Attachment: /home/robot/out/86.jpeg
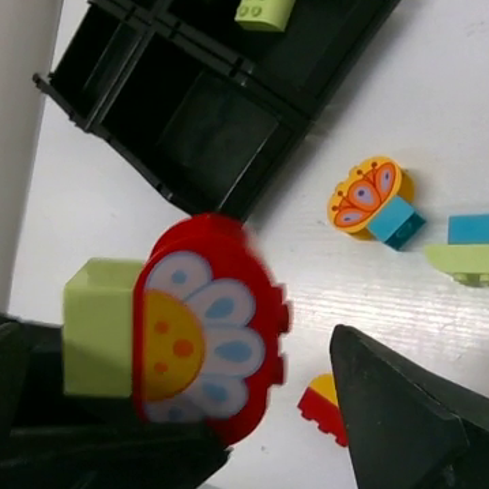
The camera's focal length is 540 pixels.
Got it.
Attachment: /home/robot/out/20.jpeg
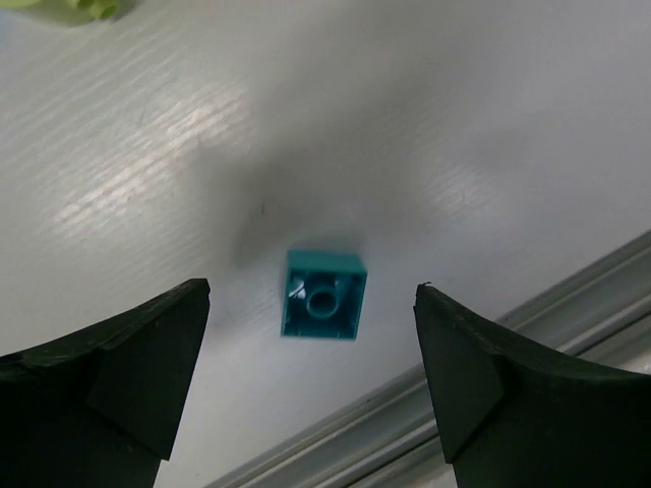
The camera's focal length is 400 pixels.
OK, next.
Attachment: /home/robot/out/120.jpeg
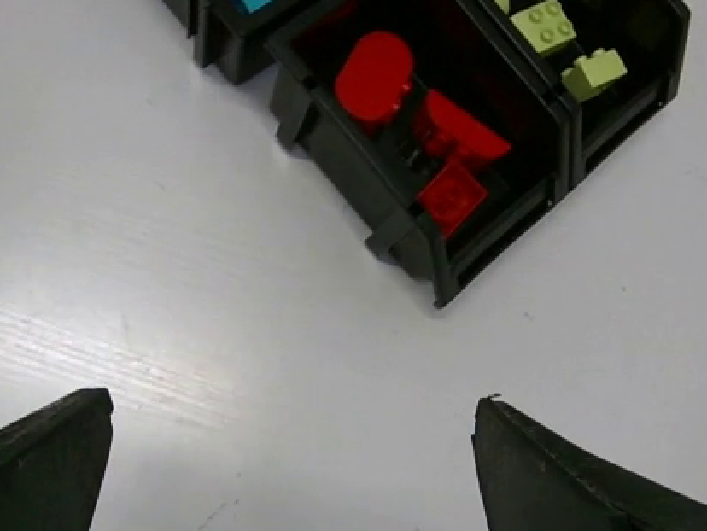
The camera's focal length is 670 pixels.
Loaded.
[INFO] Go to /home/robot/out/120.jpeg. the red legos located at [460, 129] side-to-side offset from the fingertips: 9.5 cm to the right
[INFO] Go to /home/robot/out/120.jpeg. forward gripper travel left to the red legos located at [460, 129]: 28.9 cm
